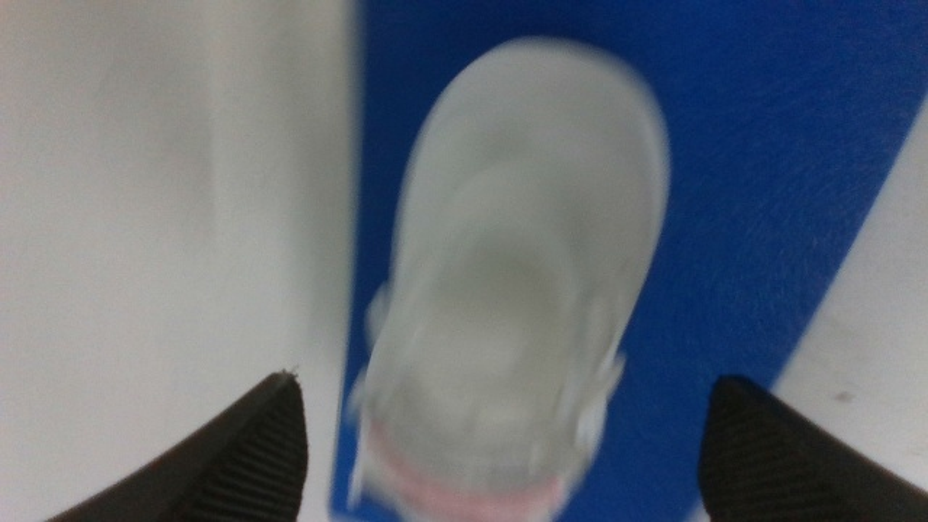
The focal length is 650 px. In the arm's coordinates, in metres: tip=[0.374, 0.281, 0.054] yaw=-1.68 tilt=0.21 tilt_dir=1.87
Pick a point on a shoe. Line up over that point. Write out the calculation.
Shoe: pixel (506, 276)
Where the gripper would land: (522, 324)
Offset right in the image ≈ -0.003 m
Offset up in the image ≈ 0.013 m
Image right, in the arm's axes = (cos(yaw), sin(yaw)) = (cos(-1.68), sin(-1.68)) = (-0.109, -0.994)
Image up, in the arm's axes = (-sin(yaw), cos(yaw)) = (0.994, -0.109)
Move = offset right × image right + offset up × image up = -0.003 × (-0.109, -0.994) + 0.013 × (0.994, -0.109) = (0.013, 0.002) m
Target = tip + move = (0.374, 0.281) + (0.013, 0.002) = (0.387, 0.283) m
Length of the move = √(0.013² + 0.002²) = 0.013 m
Already lined up (within 0.02 m)? 0.013 < 0.02, so yes
